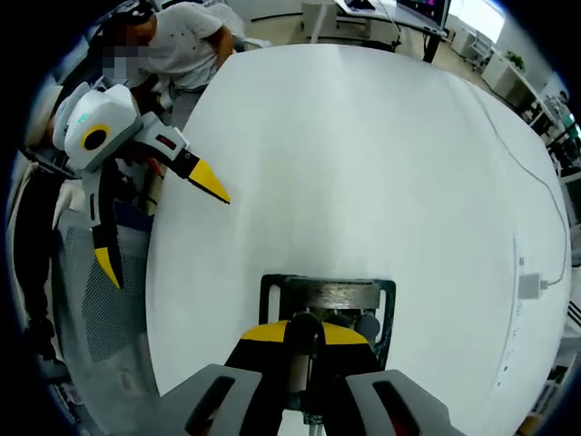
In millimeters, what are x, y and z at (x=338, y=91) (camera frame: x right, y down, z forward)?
(60, -222, 243)

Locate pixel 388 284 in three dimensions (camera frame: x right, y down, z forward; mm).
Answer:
(88, 54, 173)

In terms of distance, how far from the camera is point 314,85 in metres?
0.250

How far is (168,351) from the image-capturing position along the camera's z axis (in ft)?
0.591

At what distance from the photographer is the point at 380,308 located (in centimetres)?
17.4

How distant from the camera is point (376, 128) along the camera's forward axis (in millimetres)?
221

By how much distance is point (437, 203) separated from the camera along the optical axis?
7.58 inches

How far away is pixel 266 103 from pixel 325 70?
0.455ft

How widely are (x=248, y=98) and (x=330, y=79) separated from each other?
144 millimetres

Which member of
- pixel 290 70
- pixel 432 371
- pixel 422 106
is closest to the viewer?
pixel 432 371

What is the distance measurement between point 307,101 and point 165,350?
1.365ft

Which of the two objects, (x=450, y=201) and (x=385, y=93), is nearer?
(x=450, y=201)

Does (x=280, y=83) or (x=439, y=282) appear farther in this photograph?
(x=280, y=83)

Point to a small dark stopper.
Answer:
(305, 328)

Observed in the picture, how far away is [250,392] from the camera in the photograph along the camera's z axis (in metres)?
0.043

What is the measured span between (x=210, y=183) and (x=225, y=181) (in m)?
0.073

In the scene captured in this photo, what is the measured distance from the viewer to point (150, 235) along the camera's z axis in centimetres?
22.4

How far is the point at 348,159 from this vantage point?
213 mm
